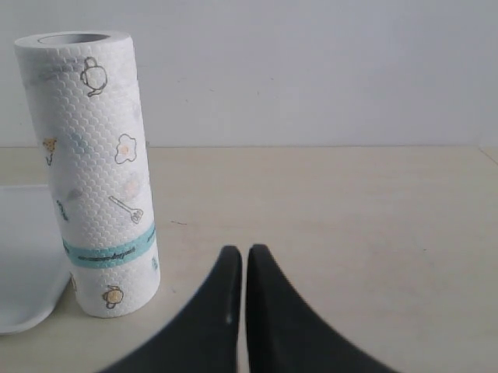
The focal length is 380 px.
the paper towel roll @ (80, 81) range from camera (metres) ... 0.27
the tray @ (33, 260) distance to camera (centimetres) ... 44
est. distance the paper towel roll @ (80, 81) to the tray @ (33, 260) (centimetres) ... 27
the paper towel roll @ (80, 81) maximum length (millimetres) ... 253
